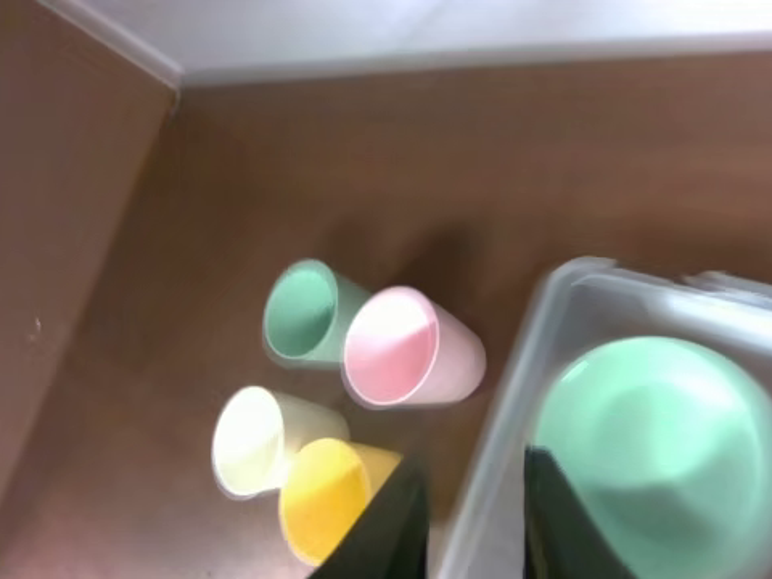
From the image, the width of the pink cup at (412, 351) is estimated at 0.10 m.
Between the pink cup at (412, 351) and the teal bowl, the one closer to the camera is the teal bowl.
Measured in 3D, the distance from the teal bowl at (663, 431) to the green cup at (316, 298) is 0.27 m.
